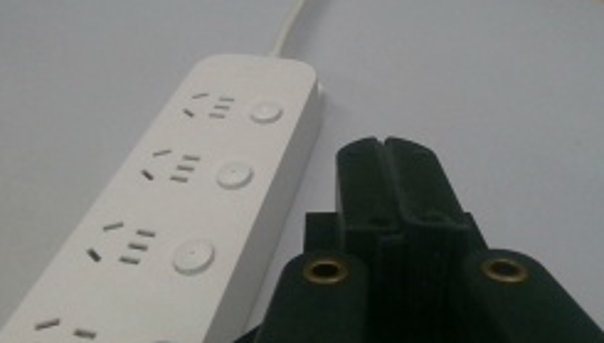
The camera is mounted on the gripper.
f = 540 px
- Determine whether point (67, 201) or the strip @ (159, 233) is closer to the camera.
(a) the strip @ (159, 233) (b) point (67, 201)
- (a)
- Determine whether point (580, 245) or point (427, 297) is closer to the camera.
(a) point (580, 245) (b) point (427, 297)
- (b)
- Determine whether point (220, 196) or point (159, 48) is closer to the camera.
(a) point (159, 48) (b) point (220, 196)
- (b)
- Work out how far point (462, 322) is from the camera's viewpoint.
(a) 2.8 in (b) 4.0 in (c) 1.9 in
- (a)
